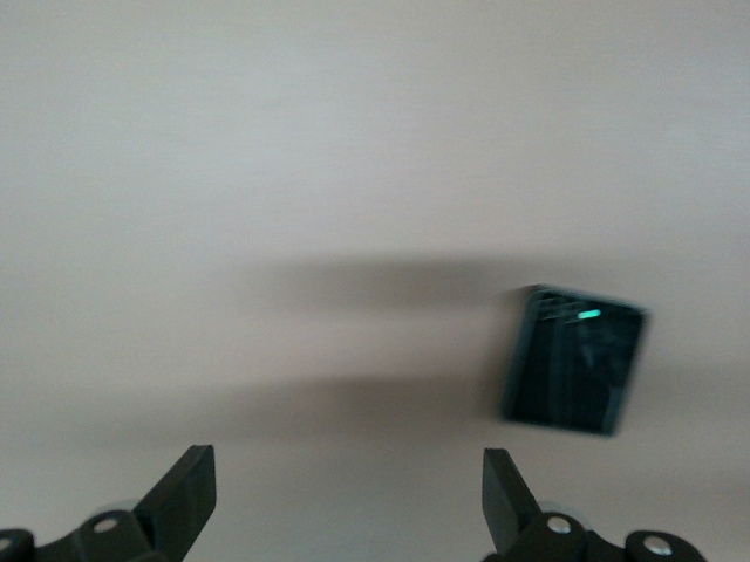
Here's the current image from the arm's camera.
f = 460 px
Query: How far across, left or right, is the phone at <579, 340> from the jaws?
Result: Approximately 4.8 inches to the right.
